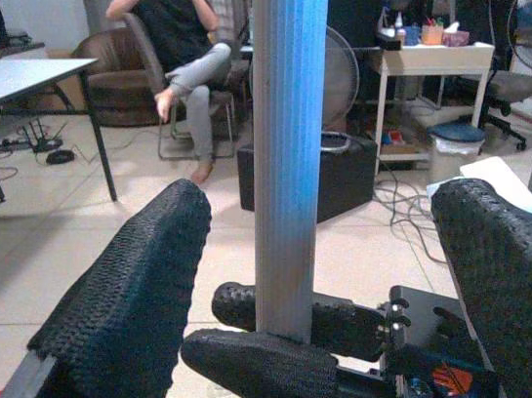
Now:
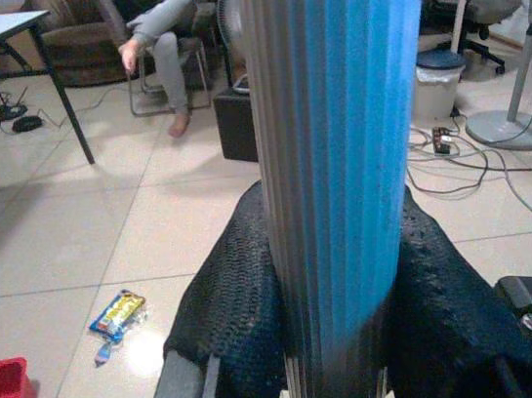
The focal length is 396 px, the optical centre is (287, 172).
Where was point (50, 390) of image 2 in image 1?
out of view
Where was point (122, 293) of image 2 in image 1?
hidden
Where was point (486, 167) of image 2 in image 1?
hidden
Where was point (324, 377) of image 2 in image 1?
on the gripper
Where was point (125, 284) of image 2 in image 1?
hidden
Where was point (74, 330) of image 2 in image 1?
hidden
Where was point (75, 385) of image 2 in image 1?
out of view
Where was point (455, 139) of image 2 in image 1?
hidden
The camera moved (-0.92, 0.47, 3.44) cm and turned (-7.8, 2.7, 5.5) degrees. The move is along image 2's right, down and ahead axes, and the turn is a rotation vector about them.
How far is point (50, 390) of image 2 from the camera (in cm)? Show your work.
Match in image 1: out of view, so can't triangulate
Estimated depth ≈ 97.7 cm
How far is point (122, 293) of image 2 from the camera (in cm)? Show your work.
Match in image 1: hidden, so can't triangulate
Estimated depth ≈ 119.8 cm
